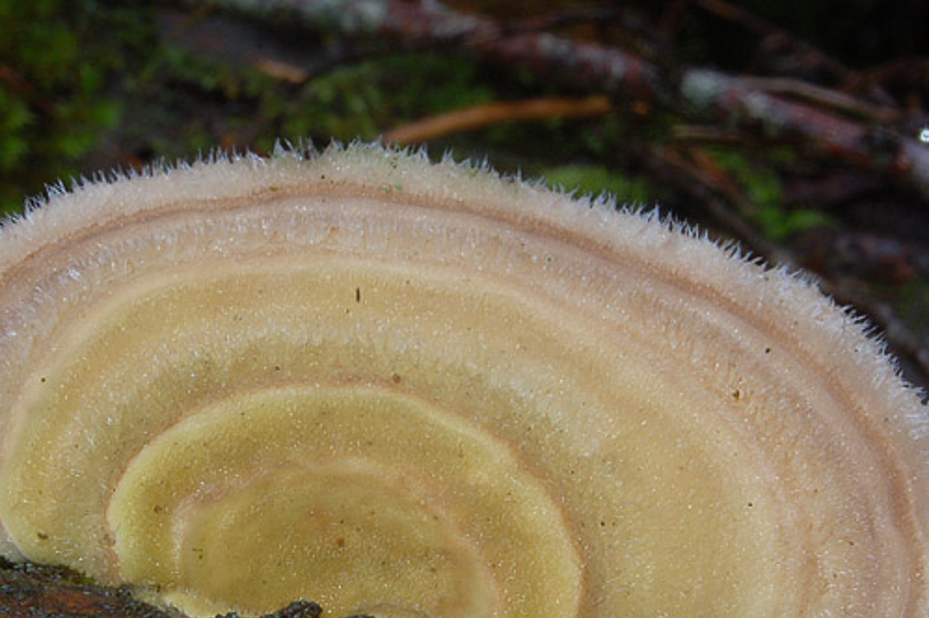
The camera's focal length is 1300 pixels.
What size is the thin branch at (498, 116) along its longest edge, in inches?
0.6 inches
Depth of the thin branch at (498, 116) from the viewer, in inches?
3.3 inches
